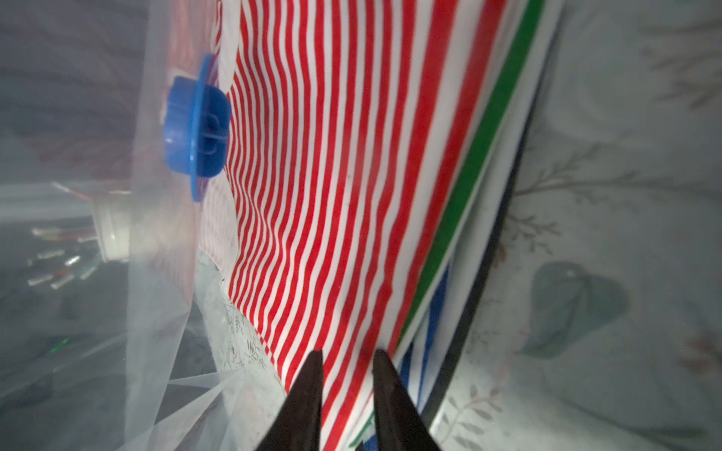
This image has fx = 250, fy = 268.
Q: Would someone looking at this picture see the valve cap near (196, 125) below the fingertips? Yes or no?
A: No.
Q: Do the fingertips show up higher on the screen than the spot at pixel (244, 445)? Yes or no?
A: Yes.
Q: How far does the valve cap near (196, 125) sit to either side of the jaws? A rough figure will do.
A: Probably 5 centimeters left.
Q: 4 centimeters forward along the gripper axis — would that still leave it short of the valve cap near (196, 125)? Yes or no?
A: No.
